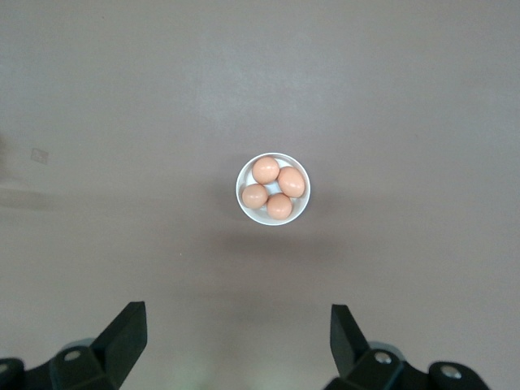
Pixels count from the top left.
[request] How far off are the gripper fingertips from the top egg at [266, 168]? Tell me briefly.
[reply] Close to 353 millimeters.
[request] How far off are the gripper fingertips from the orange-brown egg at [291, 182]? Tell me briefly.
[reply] Close to 356 millimeters.
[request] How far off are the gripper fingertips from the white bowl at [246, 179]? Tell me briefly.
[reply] Close to 377 millimeters.
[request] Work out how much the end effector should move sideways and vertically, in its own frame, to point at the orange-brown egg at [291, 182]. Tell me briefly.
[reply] It's 61 millimeters to the right and 42 millimeters up.
